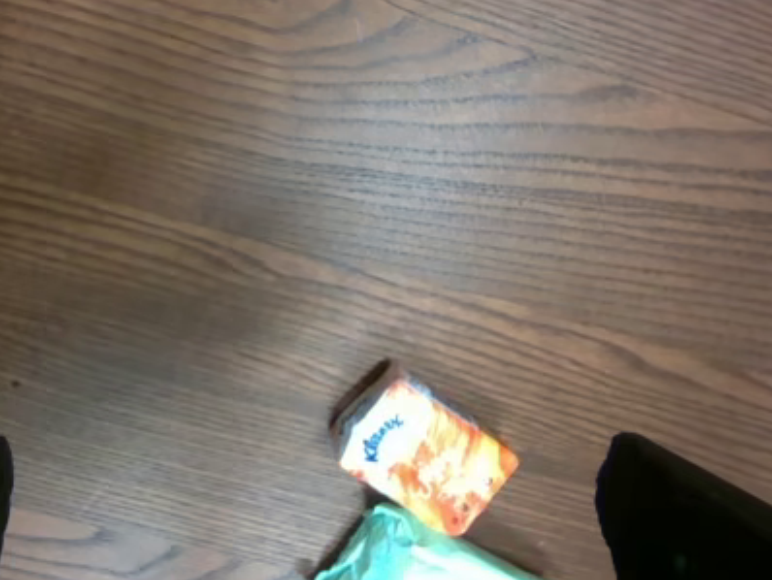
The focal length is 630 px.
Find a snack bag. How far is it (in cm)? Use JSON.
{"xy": [418, 451], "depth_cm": 29.4}
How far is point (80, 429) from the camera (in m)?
0.311
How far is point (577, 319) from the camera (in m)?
0.319
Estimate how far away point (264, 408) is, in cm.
31.5
